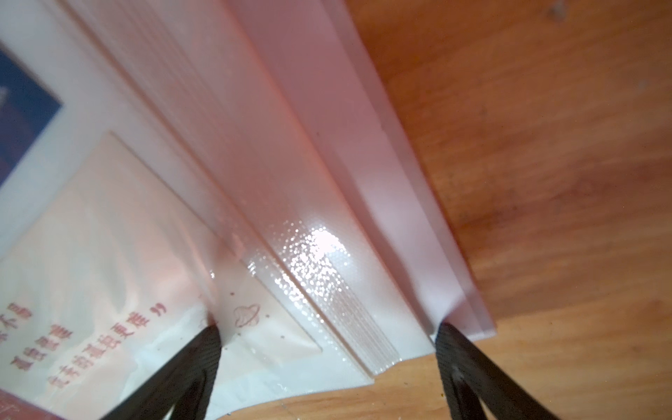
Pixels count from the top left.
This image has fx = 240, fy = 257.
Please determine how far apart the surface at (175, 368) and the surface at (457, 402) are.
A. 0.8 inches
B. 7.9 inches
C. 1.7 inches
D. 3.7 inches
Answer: D. 3.7 inches
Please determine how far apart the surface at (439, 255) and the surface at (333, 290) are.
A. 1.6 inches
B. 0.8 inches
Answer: A. 1.6 inches
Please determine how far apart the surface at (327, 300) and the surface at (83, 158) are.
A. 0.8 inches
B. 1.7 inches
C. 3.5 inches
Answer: C. 3.5 inches
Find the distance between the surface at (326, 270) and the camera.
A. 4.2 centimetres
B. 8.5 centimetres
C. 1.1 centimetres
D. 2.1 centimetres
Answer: B. 8.5 centimetres
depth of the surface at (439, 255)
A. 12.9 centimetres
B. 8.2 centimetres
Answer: B. 8.2 centimetres
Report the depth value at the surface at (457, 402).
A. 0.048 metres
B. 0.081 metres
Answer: B. 0.081 metres
